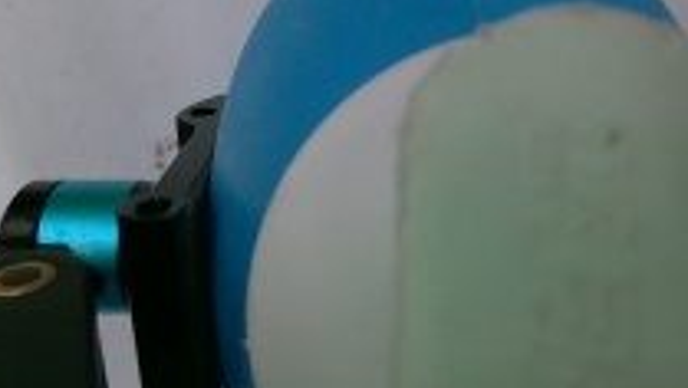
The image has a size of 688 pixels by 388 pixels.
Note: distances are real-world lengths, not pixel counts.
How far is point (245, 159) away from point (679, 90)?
4.9cm

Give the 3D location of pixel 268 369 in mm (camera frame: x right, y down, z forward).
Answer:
(-7, 16, 70)

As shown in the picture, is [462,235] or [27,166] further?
[27,166]

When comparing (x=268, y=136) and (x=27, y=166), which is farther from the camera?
(x=27, y=166)

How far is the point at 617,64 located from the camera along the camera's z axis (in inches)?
2.30

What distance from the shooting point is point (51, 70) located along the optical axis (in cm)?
23.5

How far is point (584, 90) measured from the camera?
0.06m

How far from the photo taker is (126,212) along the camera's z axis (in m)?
0.09

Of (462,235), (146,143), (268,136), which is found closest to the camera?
(462,235)

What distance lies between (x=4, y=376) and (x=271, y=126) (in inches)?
1.43

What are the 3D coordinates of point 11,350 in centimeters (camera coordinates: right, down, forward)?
(-3.0, 1.4, 6.8)

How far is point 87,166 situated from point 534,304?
205mm

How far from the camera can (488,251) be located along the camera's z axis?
5.7cm

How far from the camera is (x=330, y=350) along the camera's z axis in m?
0.07

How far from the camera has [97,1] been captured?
0.765 feet

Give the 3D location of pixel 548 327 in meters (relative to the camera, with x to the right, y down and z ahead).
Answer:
(0.016, 0.010, 0.056)

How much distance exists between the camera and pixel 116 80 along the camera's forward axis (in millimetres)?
234

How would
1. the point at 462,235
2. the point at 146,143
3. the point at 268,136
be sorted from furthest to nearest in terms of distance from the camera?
the point at 146,143, the point at 268,136, the point at 462,235

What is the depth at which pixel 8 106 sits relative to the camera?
0.24 meters

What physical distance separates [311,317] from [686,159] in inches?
1.40

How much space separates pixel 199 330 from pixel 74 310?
0.71 inches

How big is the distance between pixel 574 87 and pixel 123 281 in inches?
2.25

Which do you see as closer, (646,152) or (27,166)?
(646,152)
